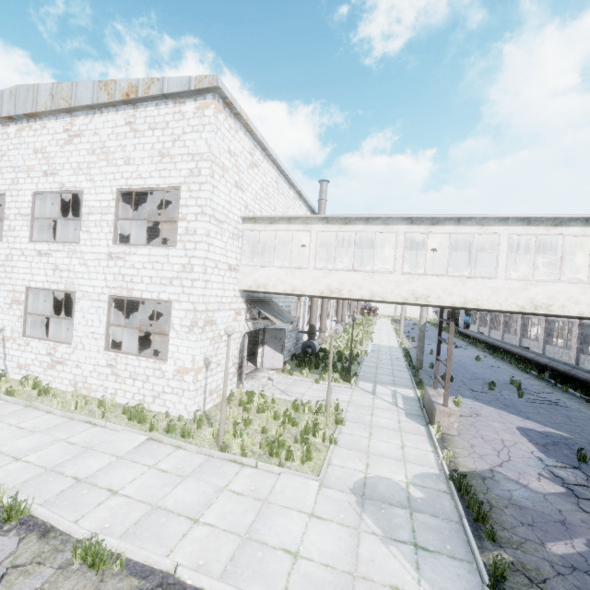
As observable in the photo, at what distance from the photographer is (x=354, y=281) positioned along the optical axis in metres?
11.0

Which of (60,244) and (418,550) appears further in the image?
(60,244)

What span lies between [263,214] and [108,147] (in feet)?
21.6

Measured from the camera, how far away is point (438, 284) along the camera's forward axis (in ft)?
33.5

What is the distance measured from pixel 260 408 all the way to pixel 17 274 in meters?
11.7

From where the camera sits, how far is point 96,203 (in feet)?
37.1

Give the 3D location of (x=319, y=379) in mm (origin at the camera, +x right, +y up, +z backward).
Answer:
(1260, -4349, -15211)

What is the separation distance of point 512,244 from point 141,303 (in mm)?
23023

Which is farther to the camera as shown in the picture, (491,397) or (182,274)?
(491,397)

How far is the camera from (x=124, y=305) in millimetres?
22562

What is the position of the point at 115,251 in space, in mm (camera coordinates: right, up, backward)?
(-6686, 1633, -11000)

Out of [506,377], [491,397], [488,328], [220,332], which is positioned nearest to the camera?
[220,332]

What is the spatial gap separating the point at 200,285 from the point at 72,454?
18.3 ft

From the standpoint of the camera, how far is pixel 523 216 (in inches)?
365

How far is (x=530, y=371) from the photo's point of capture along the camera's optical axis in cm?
2252

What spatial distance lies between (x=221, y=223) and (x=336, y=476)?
8801 mm

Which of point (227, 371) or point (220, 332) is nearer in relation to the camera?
point (227, 371)

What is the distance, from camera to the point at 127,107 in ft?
36.0

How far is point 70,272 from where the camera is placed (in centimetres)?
1163

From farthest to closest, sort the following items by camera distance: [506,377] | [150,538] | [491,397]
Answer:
[506,377] > [491,397] > [150,538]

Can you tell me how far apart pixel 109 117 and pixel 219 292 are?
7.89 meters

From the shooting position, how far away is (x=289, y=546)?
5.27m

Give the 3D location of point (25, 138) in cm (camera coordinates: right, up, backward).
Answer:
(-1145, 663, -1252)
